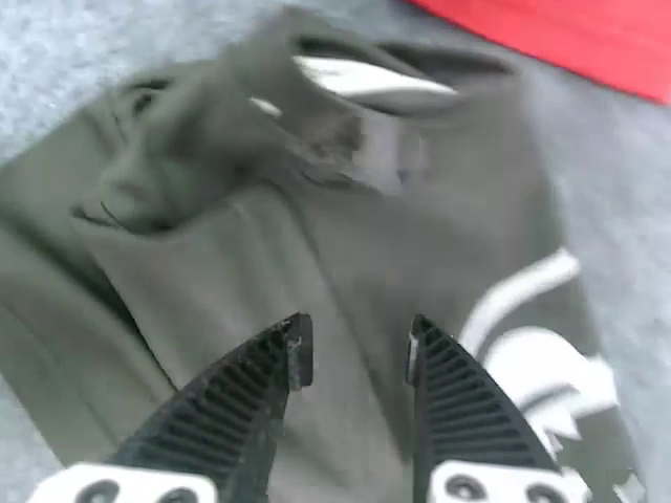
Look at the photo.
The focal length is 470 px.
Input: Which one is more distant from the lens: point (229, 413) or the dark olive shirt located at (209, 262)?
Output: the dark olive shirt located at (209, 262)
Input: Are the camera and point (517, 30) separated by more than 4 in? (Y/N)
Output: Y
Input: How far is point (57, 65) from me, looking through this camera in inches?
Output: 5.6 in
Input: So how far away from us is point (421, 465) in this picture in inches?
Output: 3.2 in
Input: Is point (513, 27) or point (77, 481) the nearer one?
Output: point (77, 481)
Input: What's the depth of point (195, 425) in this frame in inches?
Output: 3.4 in
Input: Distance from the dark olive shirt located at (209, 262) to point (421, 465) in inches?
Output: 3.3 in
